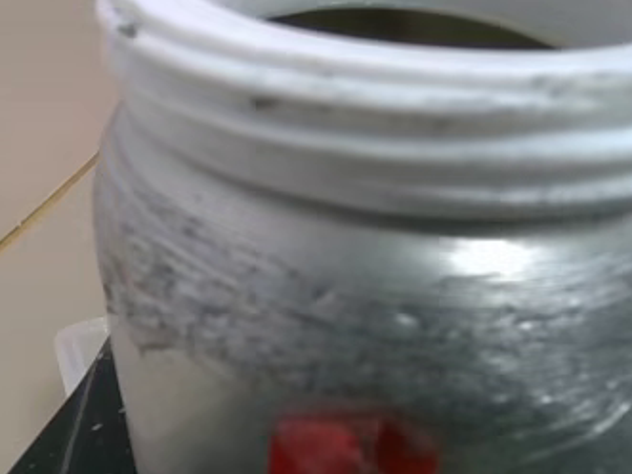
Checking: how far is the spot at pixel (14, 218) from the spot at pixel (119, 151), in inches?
12.6 inches
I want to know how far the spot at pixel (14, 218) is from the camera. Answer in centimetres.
35.0 centimetres
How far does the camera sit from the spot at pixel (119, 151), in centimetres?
5.8 centimetres
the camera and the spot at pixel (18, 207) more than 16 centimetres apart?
yes
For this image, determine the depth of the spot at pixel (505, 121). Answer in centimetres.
5.2 centimetres
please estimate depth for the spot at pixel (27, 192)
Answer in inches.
14.6 inches
